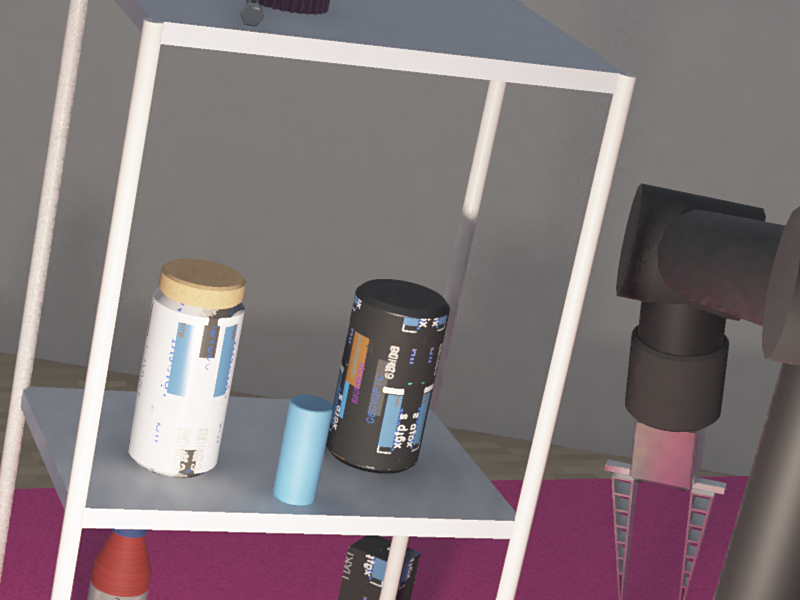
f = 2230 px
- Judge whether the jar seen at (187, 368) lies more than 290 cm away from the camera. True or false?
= false
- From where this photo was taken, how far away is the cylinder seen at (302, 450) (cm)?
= 145
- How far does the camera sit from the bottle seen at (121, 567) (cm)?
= 180
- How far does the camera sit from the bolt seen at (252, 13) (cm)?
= 133
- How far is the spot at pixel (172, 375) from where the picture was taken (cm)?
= 144
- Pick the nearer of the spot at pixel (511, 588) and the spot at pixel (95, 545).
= spot at pixel (511, 588)
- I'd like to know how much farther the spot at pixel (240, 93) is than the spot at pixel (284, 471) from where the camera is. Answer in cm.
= 253
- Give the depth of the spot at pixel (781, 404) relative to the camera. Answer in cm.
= 125
